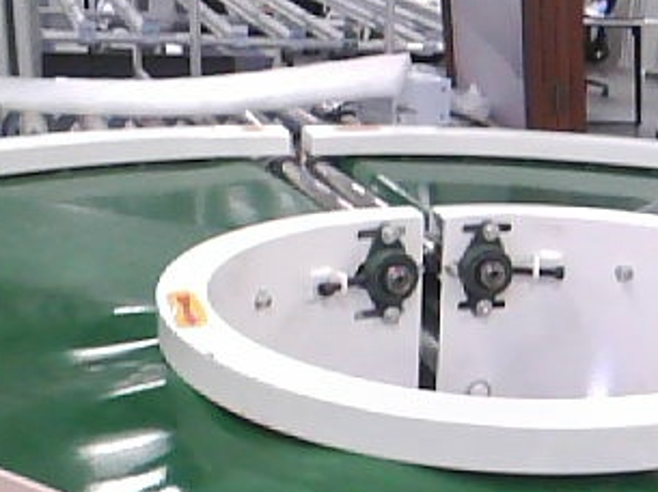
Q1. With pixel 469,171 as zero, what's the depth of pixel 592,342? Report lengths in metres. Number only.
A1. -0.444

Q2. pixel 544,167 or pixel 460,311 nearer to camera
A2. pixel 460,311

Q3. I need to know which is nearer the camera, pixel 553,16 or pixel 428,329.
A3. pixel 428,329

